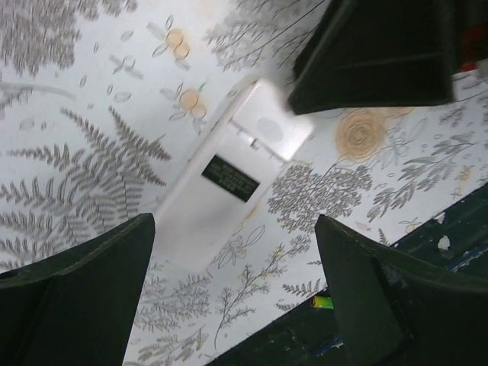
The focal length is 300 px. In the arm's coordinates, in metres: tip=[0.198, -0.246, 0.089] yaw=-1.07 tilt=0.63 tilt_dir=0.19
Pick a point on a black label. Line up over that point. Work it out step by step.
Black label: at (224, 174)
Spot straight below the gripper: (219, 192)
Gap right in the picture ≈ 0.004 m
Gap up in the picture ≈ 0.011 m
Picture right, in the arm's axes = (cos(yaw), sin(yaw)) = (cos(-1.07), sin(-1.07)) = (0.480, -0.877)
Picture up, in the arm's axes = (-sin(yaw), cos(yaw)) = (0.877, 0.480)
Move = gap right * picture right + gap up * picture up = 0.004 * (0.480, -0.877) + 0.011 * (0.877, 0.480) = (0.012, 0.002) m
Target = tip + move = (0.198, -0.246) + (0.012, 0.002) = (0.210, -0.244) m
Length of the move = sqrt(0.012^2 + 0.002^2) = 0.012 m
Already lined up (within 0.02 m)? 0.012 < 0.02, so yes
